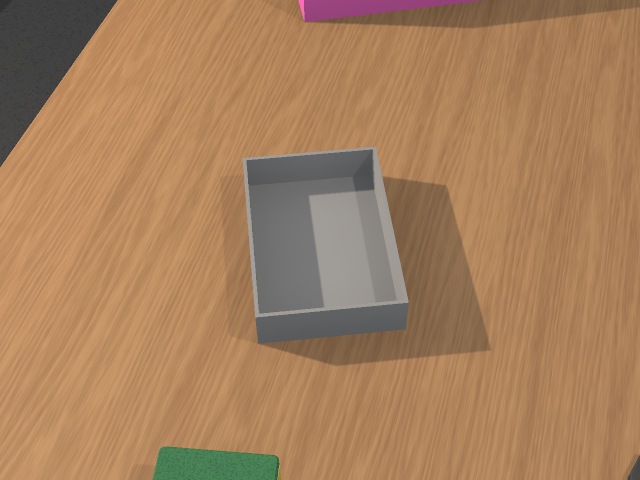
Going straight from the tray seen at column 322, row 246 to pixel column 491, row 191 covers five inches.
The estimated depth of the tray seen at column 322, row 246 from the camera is twenty-four inches.
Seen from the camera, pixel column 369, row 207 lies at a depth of twenty-five inches.
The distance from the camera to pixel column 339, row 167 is twenty-six inches.
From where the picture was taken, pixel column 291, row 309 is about twenty-three inches away.
